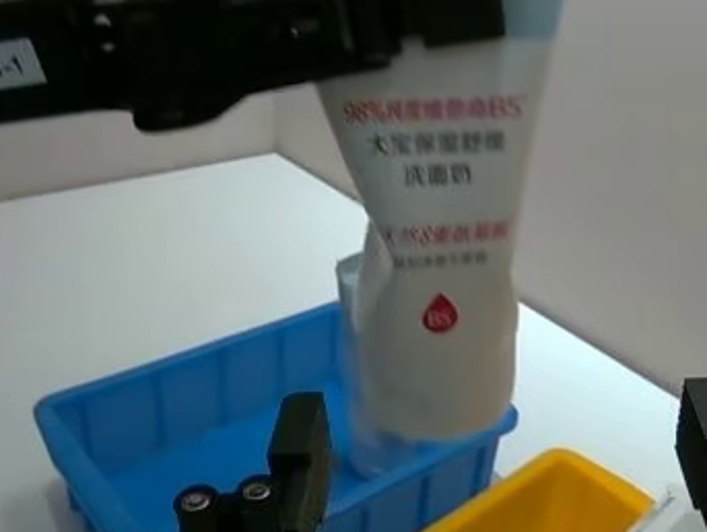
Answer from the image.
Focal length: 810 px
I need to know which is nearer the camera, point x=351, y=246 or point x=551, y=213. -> Should be point x=551, y=213.
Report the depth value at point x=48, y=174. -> The camera is 93.5 cm from point x=48, y=174.
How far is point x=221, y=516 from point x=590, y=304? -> My estimate is 60.6 cm.
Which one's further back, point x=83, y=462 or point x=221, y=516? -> I think point x=83, y=462.
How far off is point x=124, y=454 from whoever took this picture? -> Estimated at 54.6 cm.
